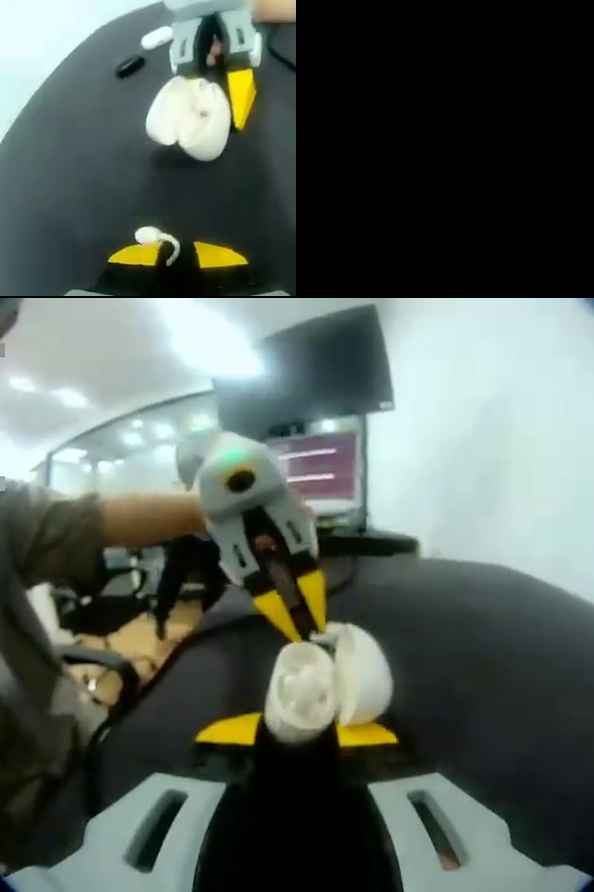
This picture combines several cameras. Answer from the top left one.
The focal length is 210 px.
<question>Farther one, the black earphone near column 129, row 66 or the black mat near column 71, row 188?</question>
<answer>Probably the black earphone.</answer>
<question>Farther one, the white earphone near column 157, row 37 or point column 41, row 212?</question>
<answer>Probably the white earphone near column 157, row 37.</answer>
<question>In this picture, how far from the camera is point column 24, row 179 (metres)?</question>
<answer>I'd estimate 0.280 metres.</answer>
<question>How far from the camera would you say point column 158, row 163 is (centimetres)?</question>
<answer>I'd say 17.6 centimetres.</answer>
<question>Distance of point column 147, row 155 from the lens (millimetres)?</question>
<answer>Maybe 188 millimetres.</answer>
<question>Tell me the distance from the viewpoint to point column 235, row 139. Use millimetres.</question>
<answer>Somewhere near 154 millimetres.</answer>
